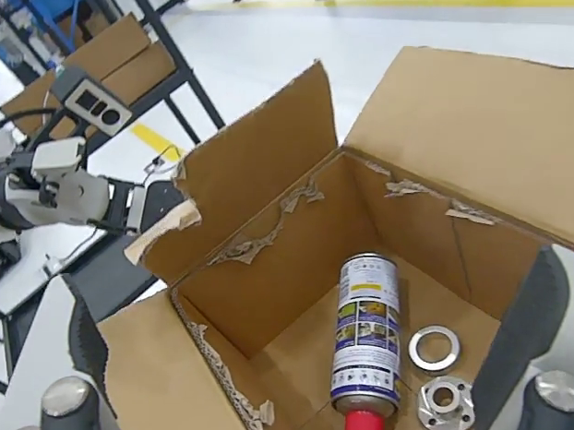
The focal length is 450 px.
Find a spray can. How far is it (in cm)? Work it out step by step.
Pixel: (368, 333)
Edge pixels: (333, 353), (399, 355)
Size in the image = √((399 − 333)² + (355 − 353)²) = 66 px
Real size ≈ 6.4 cm
Depth = focal length × real size ÷ size in the image = 450 × 6.4 ÷ 66 = 43.6 cm
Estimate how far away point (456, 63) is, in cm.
40.8
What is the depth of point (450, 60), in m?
0.415
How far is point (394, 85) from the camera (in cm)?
45.2
